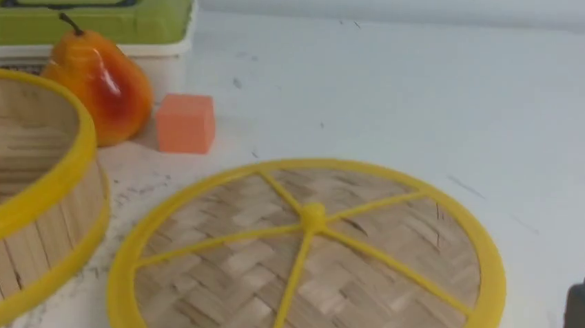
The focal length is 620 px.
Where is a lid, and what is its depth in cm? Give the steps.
Pixel: (309, 283)
Edge pixels: (109, 288), (504, 288)
Apparent span = 504 - 109 = 395 px
Actual span ~ 21.4 cm
Depth = focal length * actual span / apparent span = 620 * 21.4 / 395 = 33.6 cm
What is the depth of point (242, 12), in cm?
77.0
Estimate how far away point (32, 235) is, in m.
0.332
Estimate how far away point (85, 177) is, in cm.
36.7
